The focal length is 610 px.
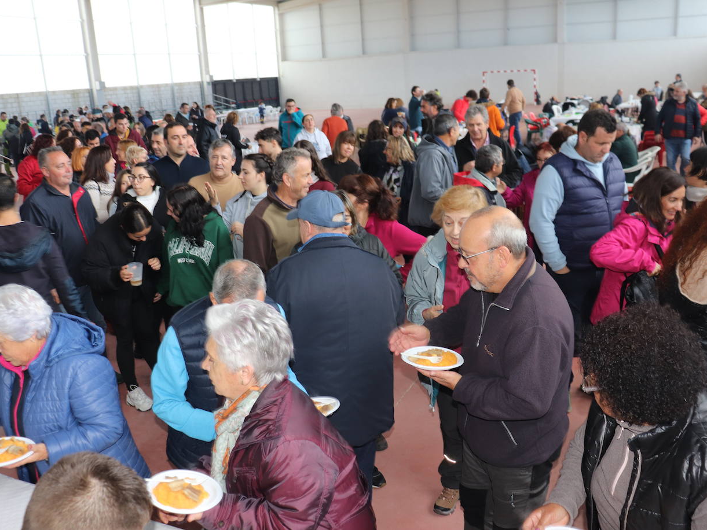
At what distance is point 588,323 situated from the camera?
407 centimetres

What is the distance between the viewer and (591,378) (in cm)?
157

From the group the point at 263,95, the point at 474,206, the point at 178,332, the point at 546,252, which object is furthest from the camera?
the point at 263,95

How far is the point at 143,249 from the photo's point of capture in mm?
4000

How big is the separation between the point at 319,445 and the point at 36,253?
2.78 m

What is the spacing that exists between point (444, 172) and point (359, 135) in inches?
216

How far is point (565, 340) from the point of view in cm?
204

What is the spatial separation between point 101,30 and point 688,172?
1008 inches

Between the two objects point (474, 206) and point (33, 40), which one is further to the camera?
point (33, 40)

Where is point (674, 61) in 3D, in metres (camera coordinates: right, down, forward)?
(12.41, -7.89, 23.32)

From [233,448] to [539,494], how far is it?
1.26m

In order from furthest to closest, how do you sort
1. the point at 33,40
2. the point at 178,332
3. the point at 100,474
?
the point at 33,40 > the point at 178,332 > the point at 100,474

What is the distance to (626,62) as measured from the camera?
24223mm

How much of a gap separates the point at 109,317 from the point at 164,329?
1539 mm

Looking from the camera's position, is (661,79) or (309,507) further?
(661,79)

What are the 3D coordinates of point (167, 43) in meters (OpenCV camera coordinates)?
(-8.43, -10.07, 27.54)

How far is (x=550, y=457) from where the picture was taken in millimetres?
2203

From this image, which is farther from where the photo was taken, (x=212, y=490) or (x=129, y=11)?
(x=129, y=11)

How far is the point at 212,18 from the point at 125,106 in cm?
878

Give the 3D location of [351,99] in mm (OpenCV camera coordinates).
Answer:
(-88, -8555, 31346)

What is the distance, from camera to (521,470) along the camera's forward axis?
86.1 inches

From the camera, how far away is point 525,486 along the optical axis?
2.22 m

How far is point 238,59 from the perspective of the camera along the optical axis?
31.0m
